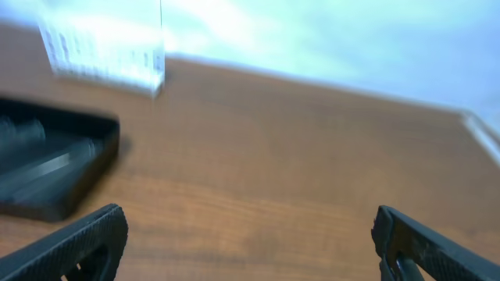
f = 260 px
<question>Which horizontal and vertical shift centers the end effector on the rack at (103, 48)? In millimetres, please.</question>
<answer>237 to the left, then 15 up</answer>
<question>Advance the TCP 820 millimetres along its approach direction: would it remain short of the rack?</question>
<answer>No</answer>
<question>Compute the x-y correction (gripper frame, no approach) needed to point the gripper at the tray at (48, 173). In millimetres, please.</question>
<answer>221 to the left, then 87 down</answer>
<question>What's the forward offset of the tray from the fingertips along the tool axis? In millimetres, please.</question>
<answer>150</answer>
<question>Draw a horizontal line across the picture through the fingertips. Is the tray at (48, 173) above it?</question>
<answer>Yes</answer>
